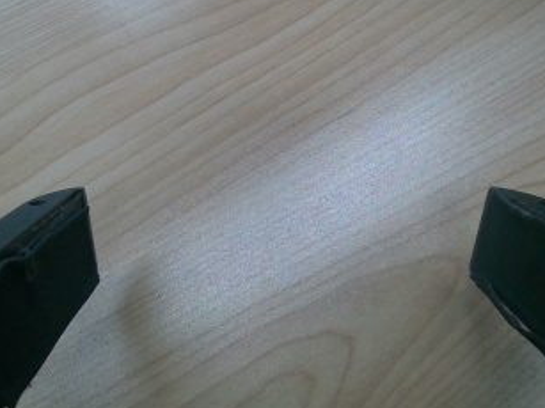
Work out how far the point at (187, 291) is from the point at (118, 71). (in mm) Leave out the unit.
88
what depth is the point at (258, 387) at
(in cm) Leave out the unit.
9.5
